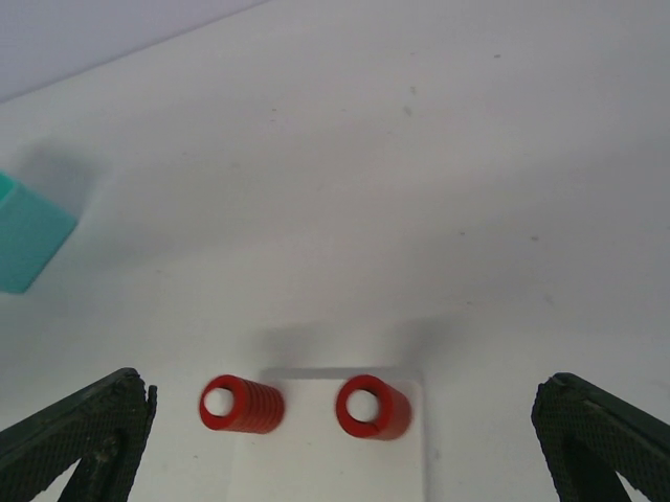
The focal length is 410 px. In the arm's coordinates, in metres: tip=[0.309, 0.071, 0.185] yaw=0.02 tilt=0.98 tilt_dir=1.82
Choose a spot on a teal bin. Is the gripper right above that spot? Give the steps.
Teal bin: pixel (36, 225)
Where the gripper would land: (433, 435)
Error right in the picture ≈ -0.358 m
Error up in the picture ≈ 0.193 m
Picture right, in the arm's axes = (cos(yaw), sin(yaw)) = (cos(0.02), sin(0.02)) = (1.000, 0.020)
Picture up, in the arm's axes = (-sin(yaw), cos(yaw)) = (-0.020, 1.000)
Move = error right × picture right + error up × picture up = -0.358 × (1.000, 0.020) + 0.193 × (-0.020, 1.000) = (-0.362, 0.186) m
Target = tip + move = (0.309, 0.071) + (-0.362, 0.186) = (-0.053, 0.257) m
Distance to move = √((-0.362)² + 0.186²) = 0.407 m
Lined up (within 0.02 m)? 0.407 ≥ 0.02, so no
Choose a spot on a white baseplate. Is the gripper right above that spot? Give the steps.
White baseplate: pixel (308, 460)
Where the gripper would land: (433, 435)
Error right in the picture ≈ -0.075 m
Error up in the picture ≈ -0.013 m
Picture right, in the arm's axes = (cos(yaw), sin(yaw)) = (cos(0.02), sin(0.02)) = (1.000, 0.020)
Picture up, in the arm's axes = (-sin(yaw), cos(yaw)) = (-0.020, 1.000)
Move = error right × picture right + error up × picture up = -0.075 × (1.000, 0.020) + (-0.013) × (-0.020, 1.000) = (-0.075, -0.014) m
Target = tip + move = (0.309, 0.071) + (-0.075, -0.014) = (0.234, 0.057) m
Distance to move = √((-0.075)² + (-0.014)²) = 0.076 m
Lined up (within 0.02 m)? 0.076 ≥ 0.02, so no
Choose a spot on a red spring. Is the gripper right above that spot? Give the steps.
Red spring: pixel (257, 412)
Where the gripper would land: (433, 435)
Error right in the picture ≈ -0.093 m
Error up in the picture ≈ 0.012 m
Picture right, in the arm's axes = (cos(yaw), sin(yaw)) = (cos(0.02), sin(0.02)) = (1.000, 0.020)
Picture up, in the arm's axes = (-sin(yaw), cos(yaw)) = (-0.020, 1.000)
Move = error right × picture right + error up × picture up = -0.093 × (1.000, 0.020) + 0.012 × (-0.020, 1.000) = (-0.093, 0.010) m
Target = tip + move = (0.309, 0.071) + (-0.093, 0.010) = (0.216, 0.081) m
Distance to move = √((-0.093)² + 0.010²) = 0.094 m
Lined up (within 0.02 m)? 0.094 ≥ 0.02, so no
